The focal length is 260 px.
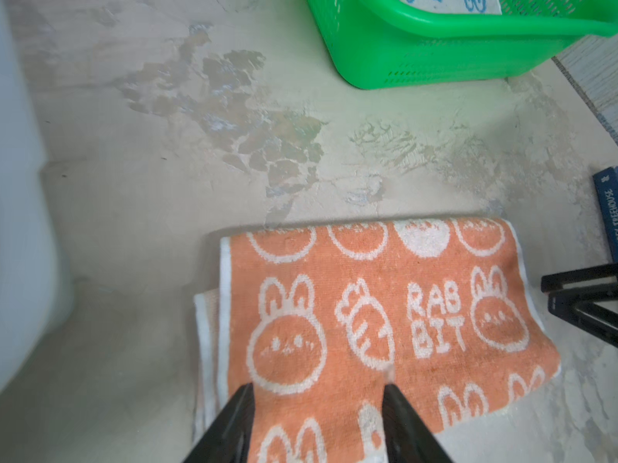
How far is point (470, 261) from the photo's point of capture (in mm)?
226

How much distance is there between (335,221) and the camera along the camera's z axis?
0.733 ft

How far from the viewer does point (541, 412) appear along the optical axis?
0.719 feet

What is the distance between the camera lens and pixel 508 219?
273 millimetres

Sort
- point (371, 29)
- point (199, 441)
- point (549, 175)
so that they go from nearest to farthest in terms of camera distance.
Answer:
point (199, 441) → point (371, 29) → point (549, 175)

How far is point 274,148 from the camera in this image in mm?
226

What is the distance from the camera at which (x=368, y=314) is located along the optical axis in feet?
0.64

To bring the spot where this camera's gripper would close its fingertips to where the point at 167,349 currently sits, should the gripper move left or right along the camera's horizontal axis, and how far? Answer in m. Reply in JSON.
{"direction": "left", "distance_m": 0.091}

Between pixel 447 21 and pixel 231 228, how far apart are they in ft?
0.69

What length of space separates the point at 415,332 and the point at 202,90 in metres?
0.26

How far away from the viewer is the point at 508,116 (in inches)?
12.83

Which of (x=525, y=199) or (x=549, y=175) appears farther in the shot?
(x=549, y=175)

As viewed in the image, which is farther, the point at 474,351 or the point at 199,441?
the point at 474,351

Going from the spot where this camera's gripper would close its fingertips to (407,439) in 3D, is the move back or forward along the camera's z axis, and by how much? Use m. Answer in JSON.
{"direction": "back", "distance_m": 0.029}

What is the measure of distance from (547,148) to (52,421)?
1.723ft

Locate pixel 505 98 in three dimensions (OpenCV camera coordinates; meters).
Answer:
(0.266, -0.169, 0.336)

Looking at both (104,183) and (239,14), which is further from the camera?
(239,14)

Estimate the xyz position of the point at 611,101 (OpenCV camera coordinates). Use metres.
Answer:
(0.497, -0.200, 0.401)

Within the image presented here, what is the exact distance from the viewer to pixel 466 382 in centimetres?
18.9

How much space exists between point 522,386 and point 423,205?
15.4 centimetres

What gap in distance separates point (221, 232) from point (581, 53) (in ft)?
2.06

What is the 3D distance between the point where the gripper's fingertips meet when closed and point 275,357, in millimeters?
81

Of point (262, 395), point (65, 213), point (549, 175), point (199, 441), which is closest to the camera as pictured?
point (199, 441)

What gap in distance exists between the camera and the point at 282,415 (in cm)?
15.0

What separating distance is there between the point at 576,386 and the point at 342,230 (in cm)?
26.1

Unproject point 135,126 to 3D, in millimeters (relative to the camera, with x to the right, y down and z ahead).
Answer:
(-132, -76, 202)

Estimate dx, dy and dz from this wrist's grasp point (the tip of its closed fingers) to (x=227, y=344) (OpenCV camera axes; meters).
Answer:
(-0.052, 0.016, 0.066)
